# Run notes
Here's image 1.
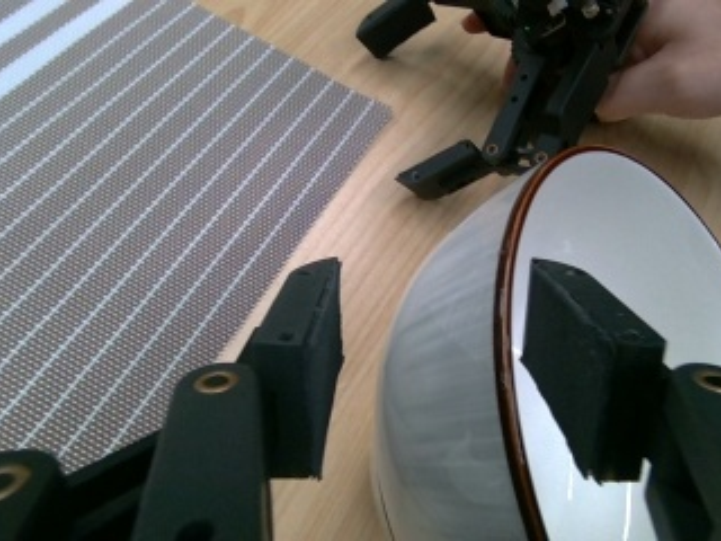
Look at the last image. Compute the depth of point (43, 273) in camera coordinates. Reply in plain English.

20.4 centimeters from the camera.

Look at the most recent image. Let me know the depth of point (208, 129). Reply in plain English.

That's 24.3 centimeters.

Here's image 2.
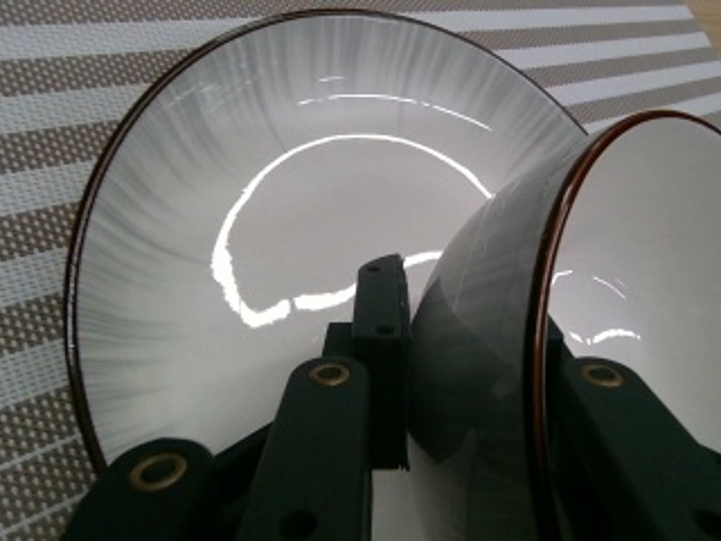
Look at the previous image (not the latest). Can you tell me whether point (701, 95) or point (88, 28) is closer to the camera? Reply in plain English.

The nearer one is point (701, 95).

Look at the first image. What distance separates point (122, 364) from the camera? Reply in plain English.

19.4 centimeters or so.

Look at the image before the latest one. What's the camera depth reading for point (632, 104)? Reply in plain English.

22.8 centimeters.

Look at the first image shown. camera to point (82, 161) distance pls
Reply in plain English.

I'd say 22.6 centimeters.

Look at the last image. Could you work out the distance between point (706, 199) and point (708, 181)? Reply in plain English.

Close to 0.9 centimeters.

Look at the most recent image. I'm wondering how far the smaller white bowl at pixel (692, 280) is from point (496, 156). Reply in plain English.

Just about 8.2 centimeters.

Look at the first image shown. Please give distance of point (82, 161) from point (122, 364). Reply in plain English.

Just about 9.7 centimeters.

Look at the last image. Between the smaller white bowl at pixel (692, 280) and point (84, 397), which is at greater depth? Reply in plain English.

The smaller white bowl at pixel (692, 280) lies farther out.

